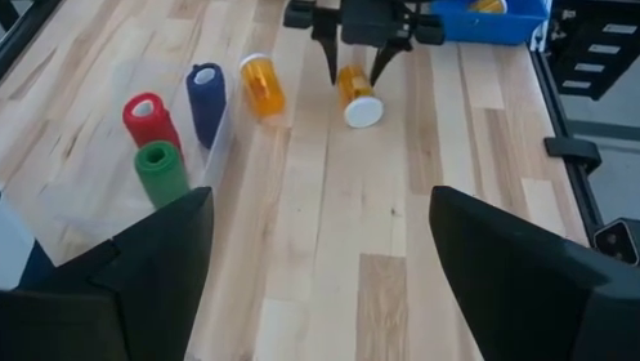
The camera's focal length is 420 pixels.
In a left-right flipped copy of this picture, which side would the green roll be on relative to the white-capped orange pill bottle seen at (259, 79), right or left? right
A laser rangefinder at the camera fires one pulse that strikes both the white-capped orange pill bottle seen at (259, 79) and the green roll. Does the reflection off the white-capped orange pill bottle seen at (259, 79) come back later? yes
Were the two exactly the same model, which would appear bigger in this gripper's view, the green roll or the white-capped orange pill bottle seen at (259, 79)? the green roll
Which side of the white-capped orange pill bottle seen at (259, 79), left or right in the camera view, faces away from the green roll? right
